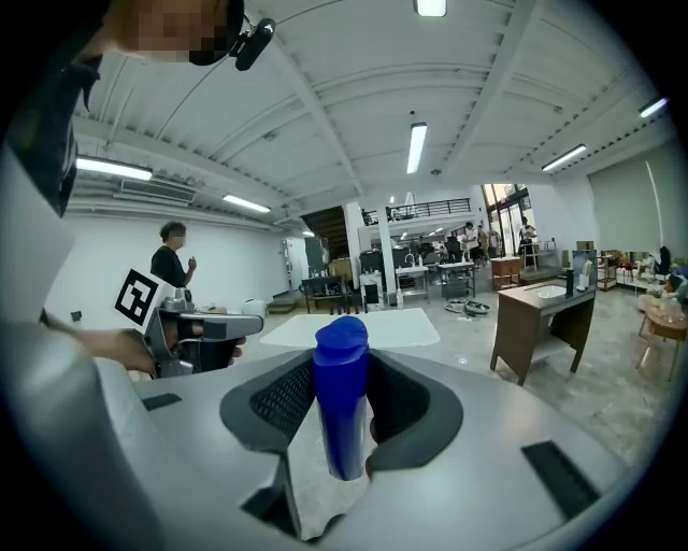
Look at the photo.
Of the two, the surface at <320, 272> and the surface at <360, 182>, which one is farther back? The surface at <320, 272>.
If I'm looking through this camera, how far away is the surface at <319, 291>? 4.25 metres.
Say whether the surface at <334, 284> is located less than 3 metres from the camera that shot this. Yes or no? No.
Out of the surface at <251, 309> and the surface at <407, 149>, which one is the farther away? The surface at <251, 309>.
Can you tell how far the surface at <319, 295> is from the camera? 4.15 metres.
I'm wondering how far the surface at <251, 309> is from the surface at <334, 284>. 2.20 metres.
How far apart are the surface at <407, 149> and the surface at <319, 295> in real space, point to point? 3.71 metres.
